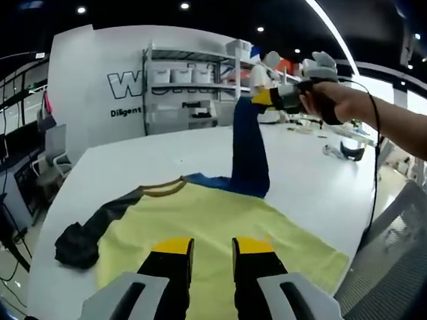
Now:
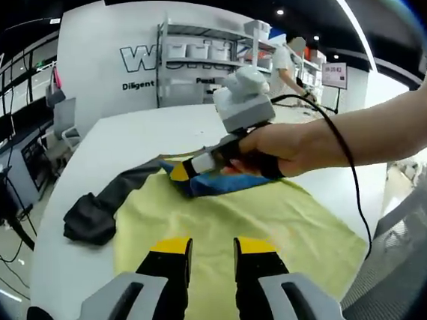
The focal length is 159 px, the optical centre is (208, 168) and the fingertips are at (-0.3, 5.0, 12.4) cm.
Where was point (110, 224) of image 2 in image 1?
[94, 250]
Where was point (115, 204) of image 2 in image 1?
[98, 232]
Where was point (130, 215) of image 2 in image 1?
[111, 243]
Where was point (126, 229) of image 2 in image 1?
[107, 256]
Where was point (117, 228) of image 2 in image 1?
[100, 255]
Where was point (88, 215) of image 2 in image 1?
[75, 241]
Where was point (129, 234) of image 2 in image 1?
[109, 261]
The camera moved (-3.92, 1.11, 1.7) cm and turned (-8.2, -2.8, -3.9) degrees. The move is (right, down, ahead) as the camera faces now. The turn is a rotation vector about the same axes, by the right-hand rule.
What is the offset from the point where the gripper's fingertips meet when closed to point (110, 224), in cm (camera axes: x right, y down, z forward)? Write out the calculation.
Same point in image 1: (94, 250)
Lens distortion: too large to triangulate
Depth ~ 18.6 cm
Right of the camera ~ -14.0 cm
Down from the camera ~ 8.0 cm
Offset = (right, down, depth) - fingertips = (-14.0, 8.0, 18.6) - (-0.3, 5.0, 12.4) = (-13.7, 3.0, 6.2) cm
Between the fingers? no
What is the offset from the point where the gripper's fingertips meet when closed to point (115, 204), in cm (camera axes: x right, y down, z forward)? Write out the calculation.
Same point in image 1: (98, 232)
Lens distortion: too large to triangulate
Depth ~ 22.7 cm
Right of the camera ~ -15.3 cm
Down from the camera ~ 6.0 cm
Offset = (right, down, depth) - fingertips = (-15.3, 6.0, 22.7) - (-0.3, 5.0, 12.4) = (-15.0, 1.0, 10.3) cm
Between the fingers? no
